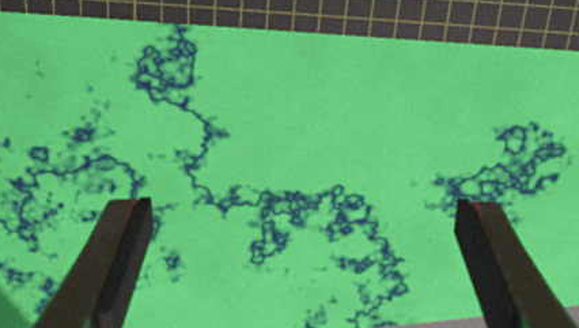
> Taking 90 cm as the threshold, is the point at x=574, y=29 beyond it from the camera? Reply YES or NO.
NO
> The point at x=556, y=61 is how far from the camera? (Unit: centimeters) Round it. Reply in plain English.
Its depth is about 43 cm.
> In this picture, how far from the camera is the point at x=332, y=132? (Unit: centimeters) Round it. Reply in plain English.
Its depth is about 45 cm.
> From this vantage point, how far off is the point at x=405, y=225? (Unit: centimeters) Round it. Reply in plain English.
It's roughly 48 cm from the lens.
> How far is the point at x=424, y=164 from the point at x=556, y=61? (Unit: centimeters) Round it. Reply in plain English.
10 cm or so.
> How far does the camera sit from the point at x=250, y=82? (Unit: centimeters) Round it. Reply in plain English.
Roughly 43 cm.
